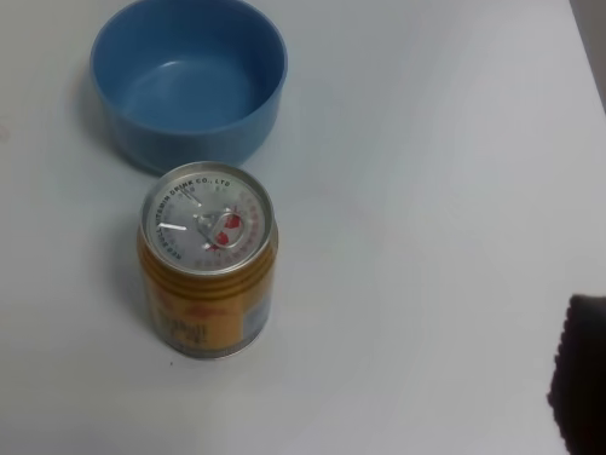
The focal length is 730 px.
the can at x=207, y=246 est. width: 6.1 cm.
further back: the can at x=207, y=246 or the blue bowl: The blue bowl.
direct distance the blue bowl at x=188, y=64–the can at x=207, y=246: 20.4 cm.
